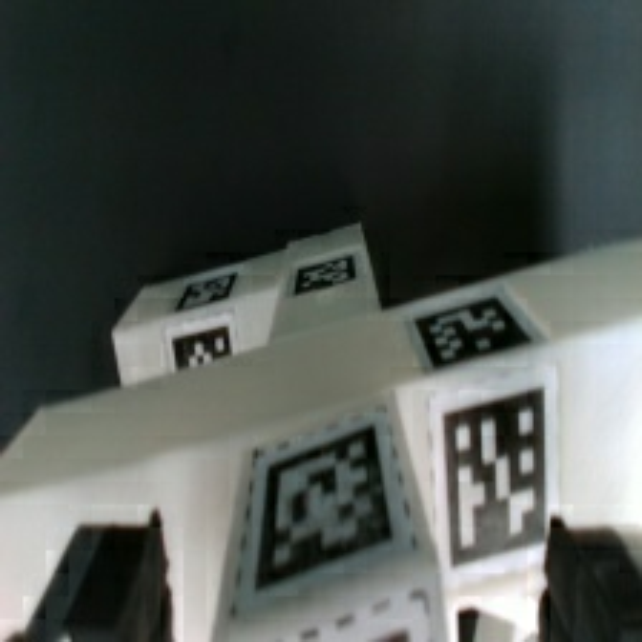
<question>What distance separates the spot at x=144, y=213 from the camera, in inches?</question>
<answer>7.2 in</answer>
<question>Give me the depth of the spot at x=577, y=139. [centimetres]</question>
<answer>17.9 cm</answer>
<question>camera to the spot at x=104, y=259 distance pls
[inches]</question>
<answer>7.3 in</answer>
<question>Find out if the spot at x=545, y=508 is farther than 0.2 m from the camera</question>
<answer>Nope</answer>
